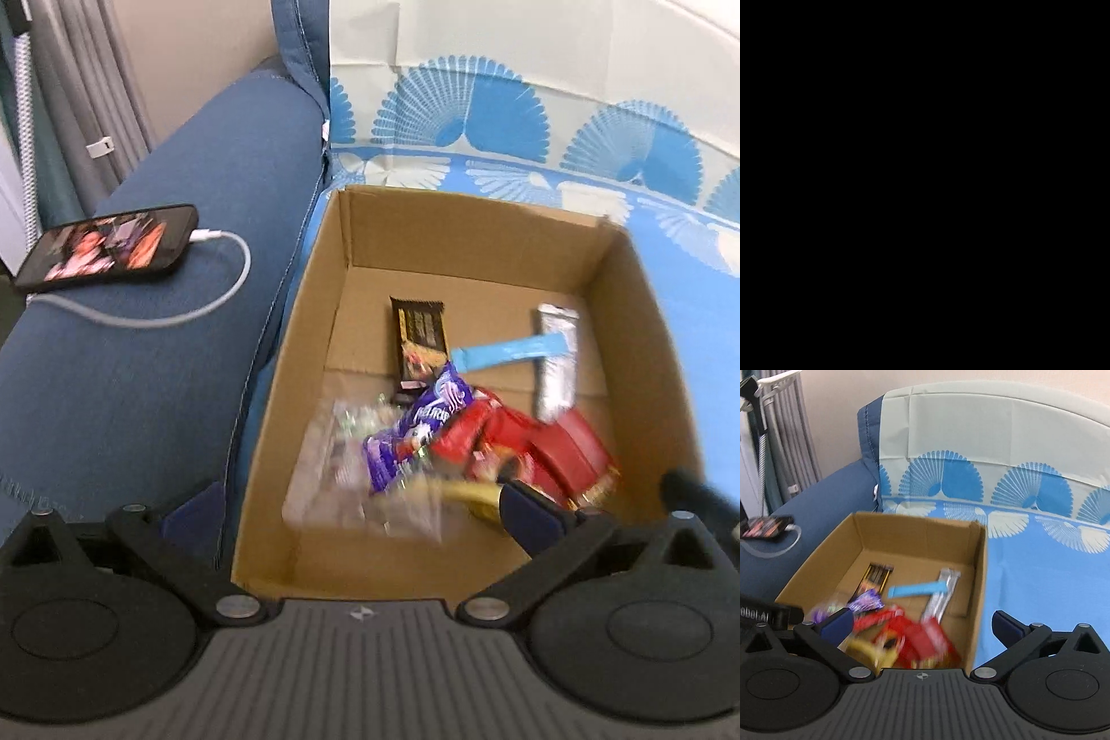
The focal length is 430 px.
Prompt: Could you check which is nearer to the camera, the dark chocolate bar at (419, 336) or the purple wrapper at (422, 427)?
A: the dark chocolate bar
B: the purple wrapper
Response: B

Prompt: What's the depth of the silver bar at (559, 359) in this frame?
A: 14.2 inches
B: 34.8 inches
C: 22.2 inches
Response: A

Prompt: Estimate the real-world distance between the cardboard box at (656, 354) and the spot at pixel (414, 494).
A: 8.8 inches
B: 13.4 inches
Response: A

Prompt: The cardboard box at (656, 354) is how far from the camera?
A: 11.2 inches
B: 6.7 inches
Response: A

Prompt: Compute the depth difference, the spot at pixel (234, 438) minus the spot at pixel (670, 415).
A: 2.7 inches
B: 5.3 inches
Response: A

Prompt: Tell me the distance from the viewpoint to the spot at pixel (493, 520).
A: 7.2 inches
B: 11.2 inches
Response: B

Prompt: How far off is the silver bar at (559, 359) from the dark chocolate bar at (419, 336)?
A: 2.5 inches
B: 11.0 inches
C: 5.2 inches
D: 1.2 inches
Response: C

